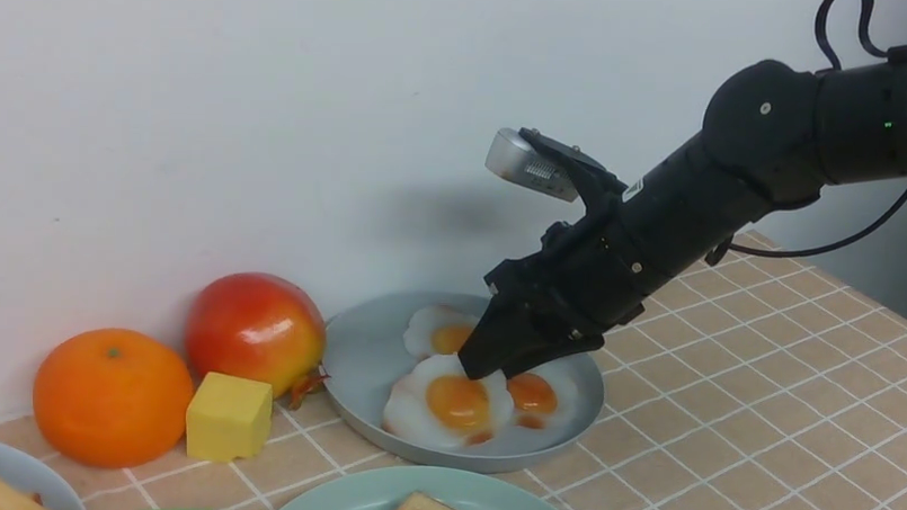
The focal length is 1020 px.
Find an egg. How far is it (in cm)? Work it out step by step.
Position in the image: (447, 411)
Edge pixels: (394, 384), (504, 426)
Size in pixels = √((504 − 394)² + (426 − 384)²) = 118 px
Physical size ≈ 7.5 cm
Distance from the camera = focal length × physical size / size in pixels = 1020 × 7.5 / 118 = 64.8 cm
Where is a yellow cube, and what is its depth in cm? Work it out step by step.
Position in the image: (228, 417)
Edge pixels: (221, 462), (235, 377)
Size in pixels = √((235 − 221)² + (462 − 377)²) = 86 px
Physical size ≈ 4.8 cm
Distance from the camera = focal length × physical size / size in pixels = 1020 × 4.8 / 86 = 56.9 cm
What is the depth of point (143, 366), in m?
0.540
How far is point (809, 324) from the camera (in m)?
0.951
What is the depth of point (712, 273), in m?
1.007
